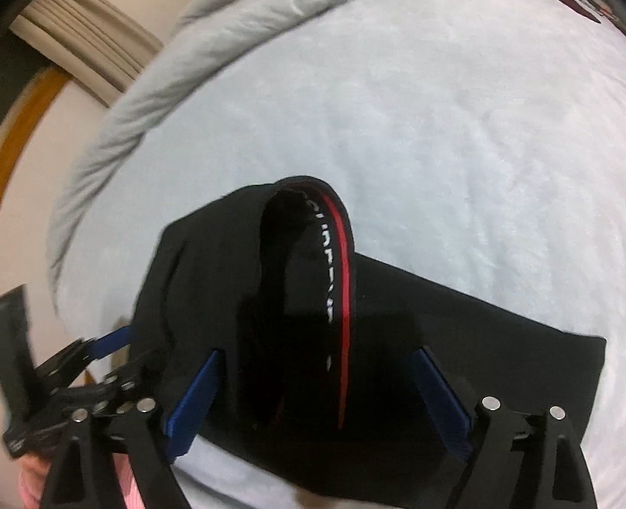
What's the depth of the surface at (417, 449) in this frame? 11.1 cm.
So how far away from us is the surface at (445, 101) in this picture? 21.6 cm.
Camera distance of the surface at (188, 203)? 28.2 cm.
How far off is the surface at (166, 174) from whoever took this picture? 32.4 cm.
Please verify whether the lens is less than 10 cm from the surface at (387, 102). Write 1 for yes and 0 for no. 0
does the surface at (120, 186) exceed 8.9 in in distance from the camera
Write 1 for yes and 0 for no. 1
